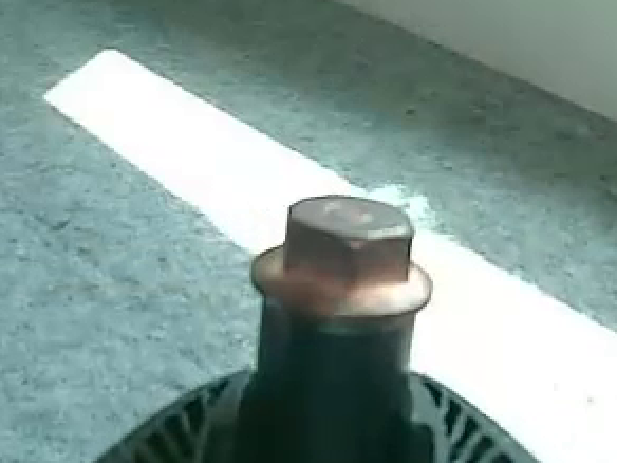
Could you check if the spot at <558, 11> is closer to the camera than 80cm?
Yep.
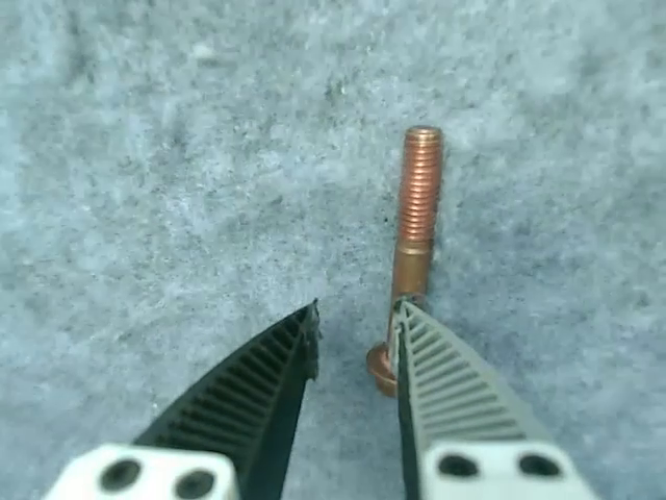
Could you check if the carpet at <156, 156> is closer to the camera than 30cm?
Yep.
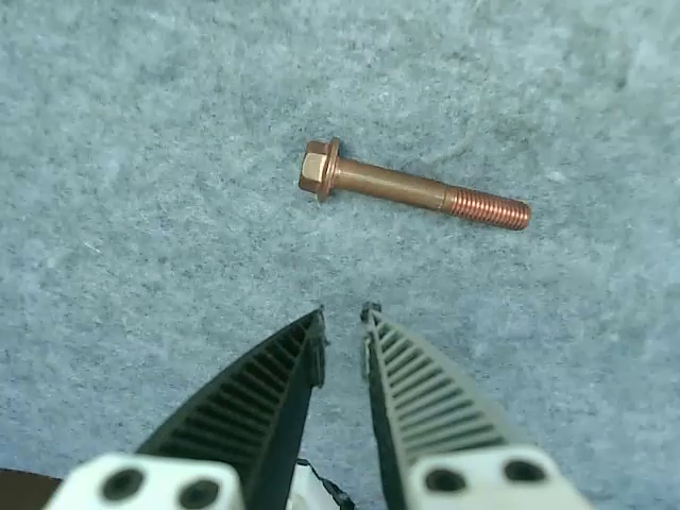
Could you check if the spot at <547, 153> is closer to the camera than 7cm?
Nope.
